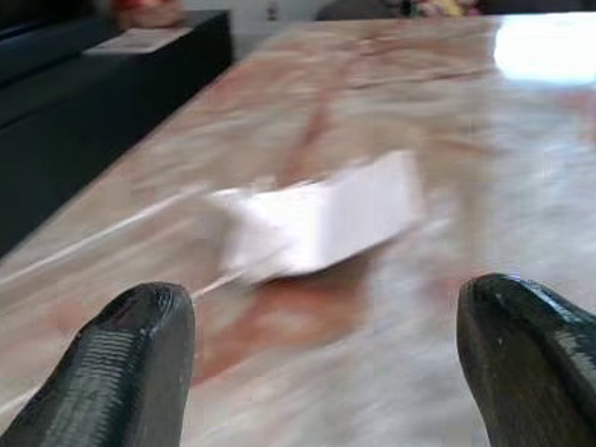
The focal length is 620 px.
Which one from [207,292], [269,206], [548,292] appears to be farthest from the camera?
[269,206]

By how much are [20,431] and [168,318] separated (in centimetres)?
2.6

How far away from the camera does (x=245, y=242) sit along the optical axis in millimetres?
340

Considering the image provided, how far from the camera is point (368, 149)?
0.478 metres

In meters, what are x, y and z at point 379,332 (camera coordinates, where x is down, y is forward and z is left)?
(0.050, 0.279, -0.037)

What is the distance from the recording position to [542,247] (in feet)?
1.100

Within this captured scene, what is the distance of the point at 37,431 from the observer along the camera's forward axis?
2.37 inches

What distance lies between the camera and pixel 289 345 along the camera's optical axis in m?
0.274

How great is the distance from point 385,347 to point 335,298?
4.3cm

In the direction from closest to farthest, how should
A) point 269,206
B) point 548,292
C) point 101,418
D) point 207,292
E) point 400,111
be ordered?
1. point 101,418
2. point 548,292
3. point 207,292
4. point 269,206
5. point 400,111

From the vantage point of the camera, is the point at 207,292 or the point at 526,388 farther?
the point at 207,292

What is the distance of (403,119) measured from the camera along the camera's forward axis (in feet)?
1.750

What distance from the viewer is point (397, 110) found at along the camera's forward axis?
0.555 m

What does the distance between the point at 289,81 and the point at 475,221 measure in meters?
0.367

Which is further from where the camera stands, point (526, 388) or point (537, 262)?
point (537, 262)

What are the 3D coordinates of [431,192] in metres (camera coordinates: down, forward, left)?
(-0.020, 0.401, -0.086)

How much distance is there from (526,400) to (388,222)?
250 millimetres

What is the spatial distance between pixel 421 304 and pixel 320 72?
46.0 cm

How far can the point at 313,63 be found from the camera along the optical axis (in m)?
0.746

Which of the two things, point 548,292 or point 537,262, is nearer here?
point 548,292

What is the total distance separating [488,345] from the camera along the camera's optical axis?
0.303 feet

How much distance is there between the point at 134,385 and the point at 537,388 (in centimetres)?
4.7

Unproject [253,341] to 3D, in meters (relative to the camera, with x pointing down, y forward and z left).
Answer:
(0.054, 0.278, 0.020)
